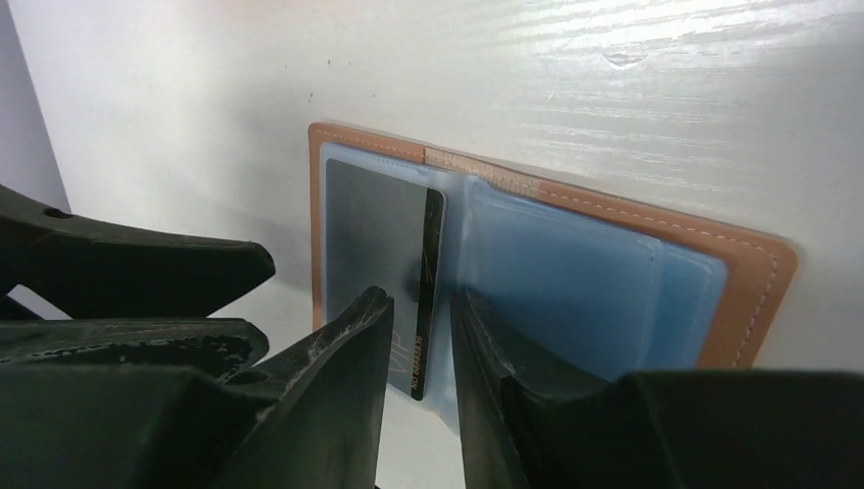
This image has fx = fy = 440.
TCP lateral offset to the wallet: 0.055 m right
